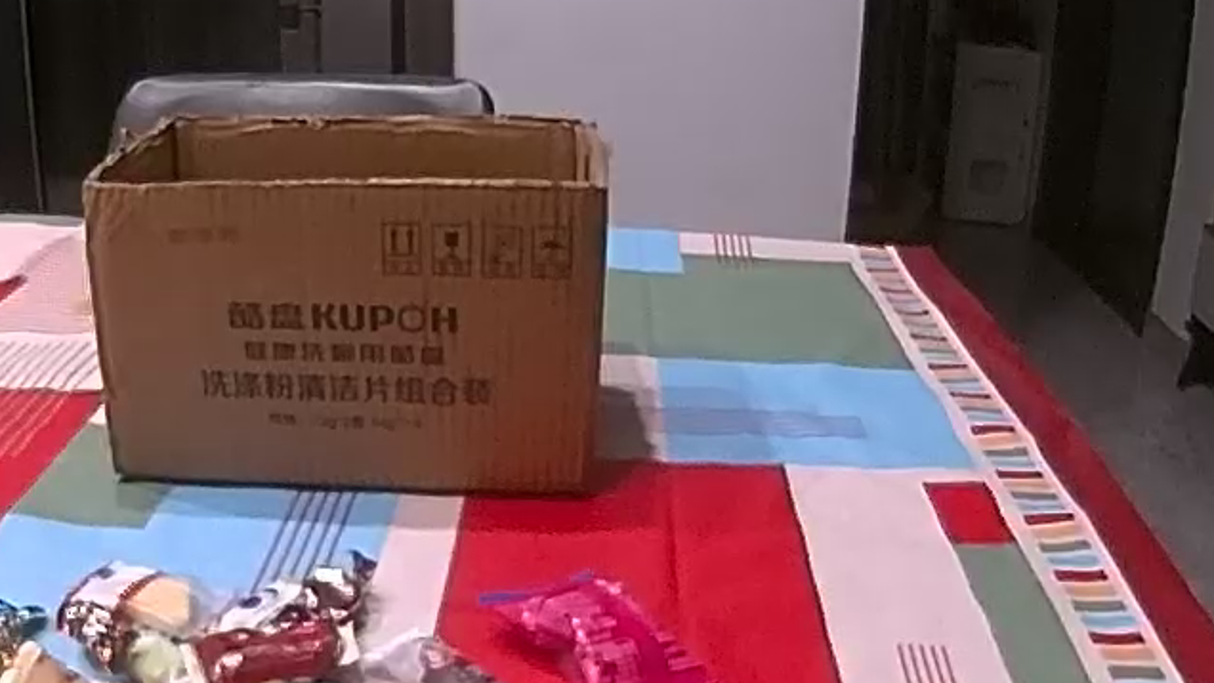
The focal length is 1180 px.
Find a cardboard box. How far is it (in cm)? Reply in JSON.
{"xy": [333, 304], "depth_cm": 51.6}
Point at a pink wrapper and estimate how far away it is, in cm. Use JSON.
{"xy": [628, 666], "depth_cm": 41.4}
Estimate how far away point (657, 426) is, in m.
0.624
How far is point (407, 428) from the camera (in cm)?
54.2
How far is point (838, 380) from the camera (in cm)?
68.3
